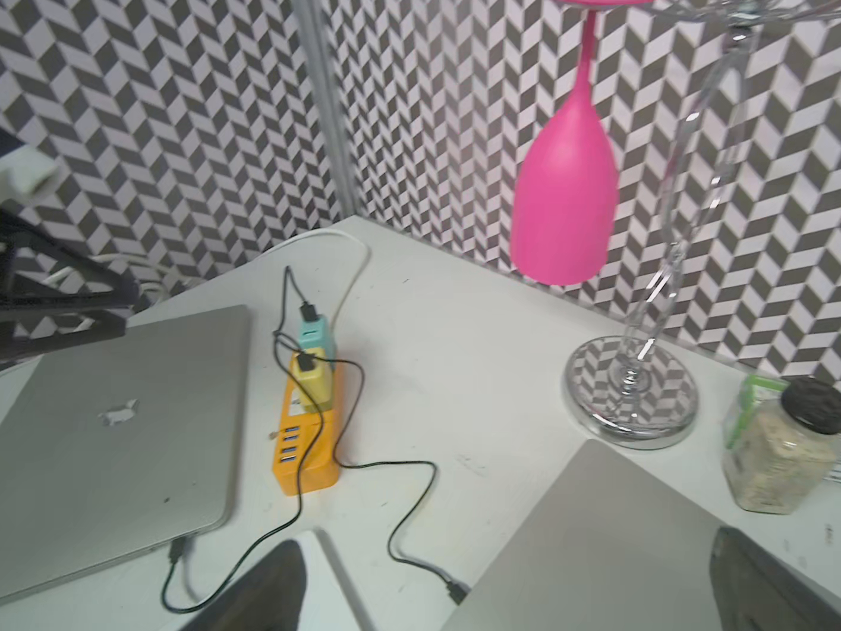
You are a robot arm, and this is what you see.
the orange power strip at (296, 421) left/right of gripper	Left.
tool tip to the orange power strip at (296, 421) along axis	24 cm.
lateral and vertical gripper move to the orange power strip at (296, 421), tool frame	Left: 17 cm, down: 16 cm.
